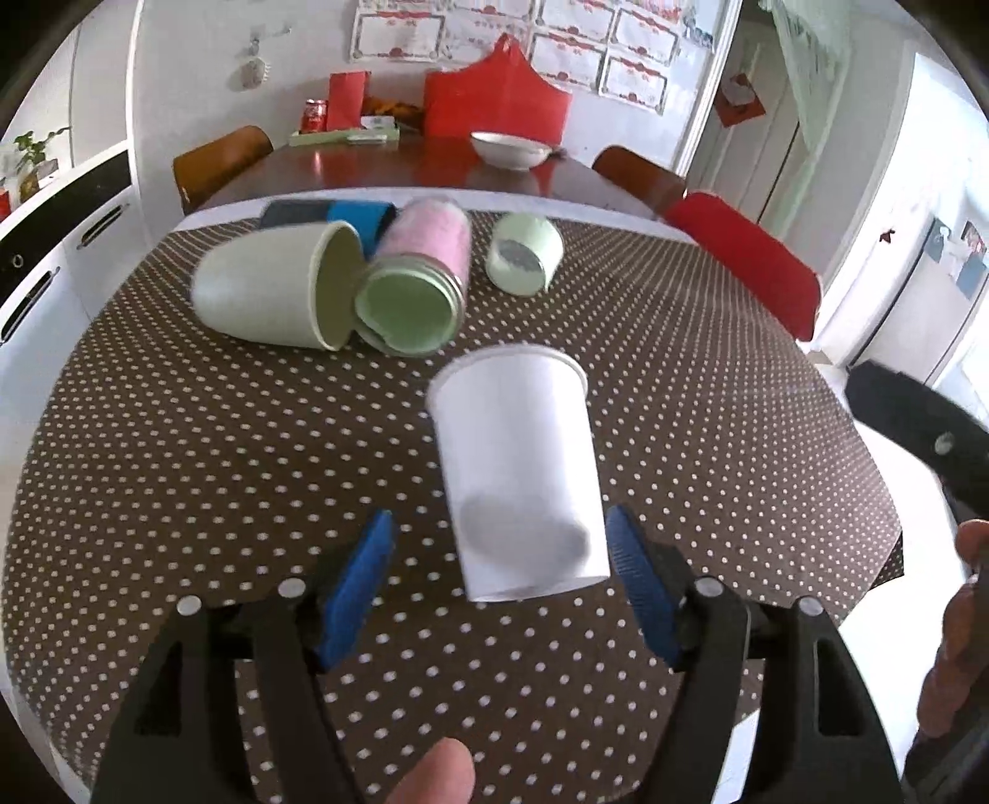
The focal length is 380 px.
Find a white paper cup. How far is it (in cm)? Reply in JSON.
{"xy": [520, 470], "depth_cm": 13.0}
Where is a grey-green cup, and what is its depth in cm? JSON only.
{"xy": [273, 291], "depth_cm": 17.8}
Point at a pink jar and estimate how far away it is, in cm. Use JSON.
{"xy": [421, 272], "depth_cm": 19.4}
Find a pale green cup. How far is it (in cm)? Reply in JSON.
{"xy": [526, 252], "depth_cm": 28.2}
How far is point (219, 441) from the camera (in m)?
0.169
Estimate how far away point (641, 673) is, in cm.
13.5
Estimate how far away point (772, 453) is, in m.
0.248
